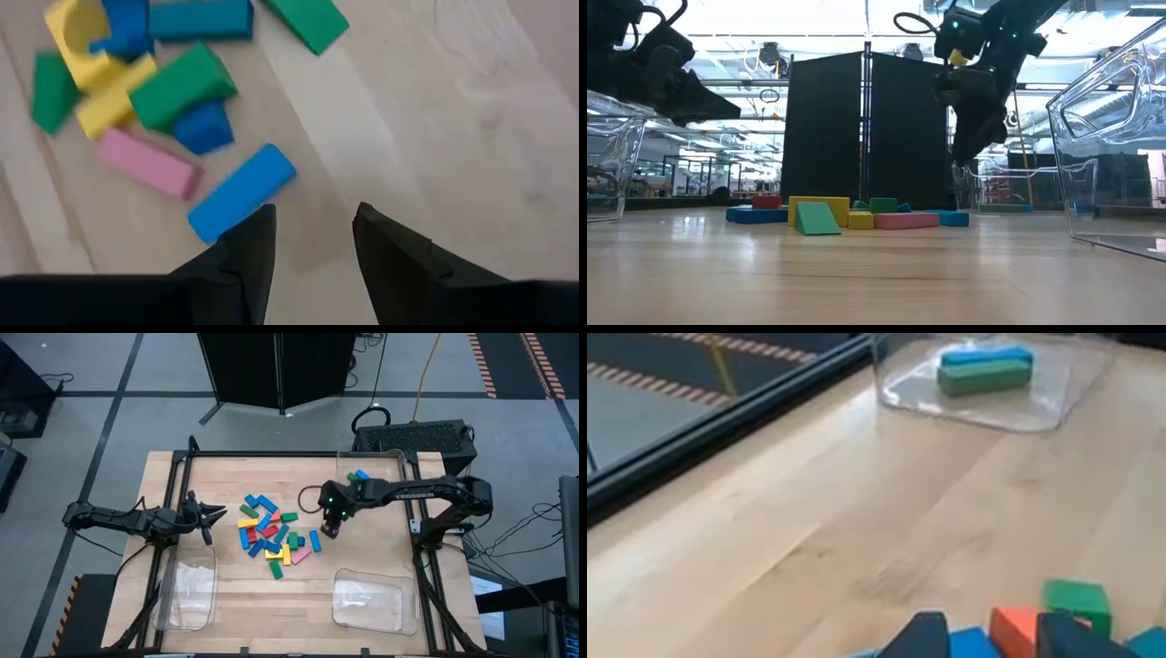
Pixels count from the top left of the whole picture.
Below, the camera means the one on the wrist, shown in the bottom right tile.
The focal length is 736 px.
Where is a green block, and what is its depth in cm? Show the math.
Location: (984, 368)
Endpoints: (938, 382), (1030, 373)
Span in pixels = √((1030 − 938)² + (382 − 373)²) = 92 px
Actual span ≈ 6.7 cm
Depth = focal length × actual span / span in pixels = 736 × 6.7 / 92 = 53.6 cm
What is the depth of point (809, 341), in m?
3.191
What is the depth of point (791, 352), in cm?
304.8
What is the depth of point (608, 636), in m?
0.332
